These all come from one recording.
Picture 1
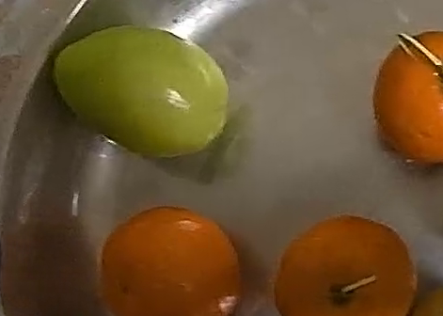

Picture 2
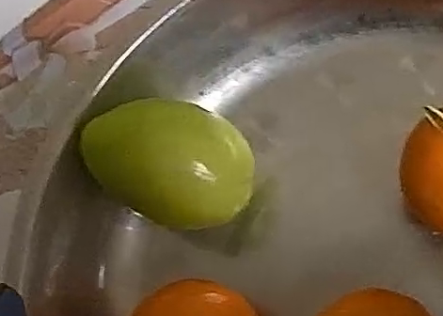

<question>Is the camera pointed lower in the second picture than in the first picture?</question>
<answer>No.</answer>
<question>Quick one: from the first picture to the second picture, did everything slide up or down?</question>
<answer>Down.</answer>
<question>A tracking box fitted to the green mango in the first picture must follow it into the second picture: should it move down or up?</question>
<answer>Down.</answer>
